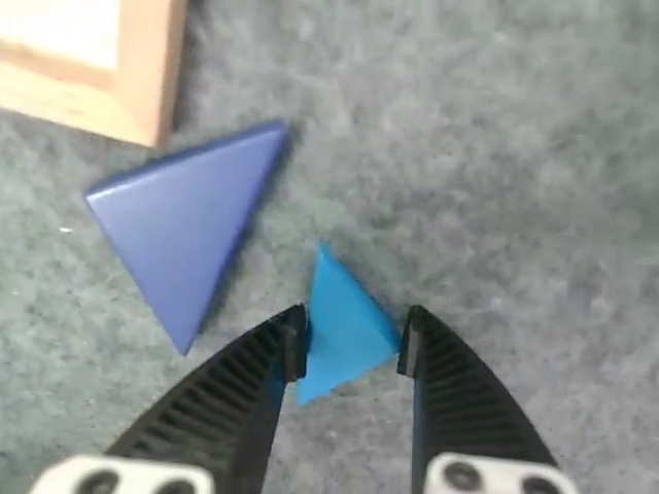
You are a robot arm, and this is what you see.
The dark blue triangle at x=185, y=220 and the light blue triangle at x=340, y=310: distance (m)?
0.044 m

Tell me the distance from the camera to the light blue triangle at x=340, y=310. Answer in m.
0.118 m

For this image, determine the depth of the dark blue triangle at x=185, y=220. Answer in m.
0.109 m

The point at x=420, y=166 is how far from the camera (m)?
0.106 m

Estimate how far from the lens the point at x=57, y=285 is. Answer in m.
0.124 m

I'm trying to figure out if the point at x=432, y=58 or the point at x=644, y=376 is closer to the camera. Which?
The point at x=432, y=58

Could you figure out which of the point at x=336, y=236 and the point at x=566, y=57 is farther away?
The point at x=336, y=236

